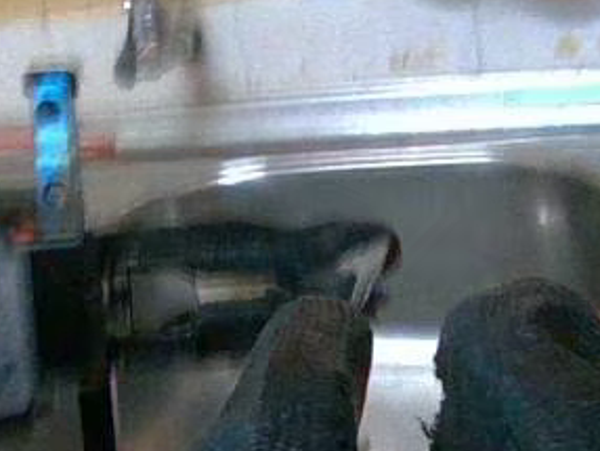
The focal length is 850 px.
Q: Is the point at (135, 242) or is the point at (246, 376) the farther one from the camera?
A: point at (135, 242)
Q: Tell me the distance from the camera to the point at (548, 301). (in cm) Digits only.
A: 9
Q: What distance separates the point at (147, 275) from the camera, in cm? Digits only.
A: 22
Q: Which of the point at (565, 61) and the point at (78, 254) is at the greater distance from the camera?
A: point at (565, 61)
